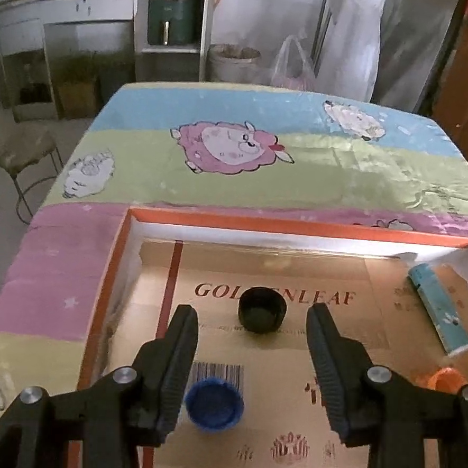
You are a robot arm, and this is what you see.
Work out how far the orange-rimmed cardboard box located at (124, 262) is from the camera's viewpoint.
Approx. 0.208 m.
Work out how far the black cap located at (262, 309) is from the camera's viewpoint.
Approx. 0.200 m.
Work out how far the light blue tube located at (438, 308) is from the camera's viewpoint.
Approx. 0.213 m.
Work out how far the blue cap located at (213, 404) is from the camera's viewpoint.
Approx. 0.152 m.
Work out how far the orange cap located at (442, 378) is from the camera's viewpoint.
Approx. 0.175 m.
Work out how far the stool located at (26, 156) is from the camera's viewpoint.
Approx. 0.878 m.
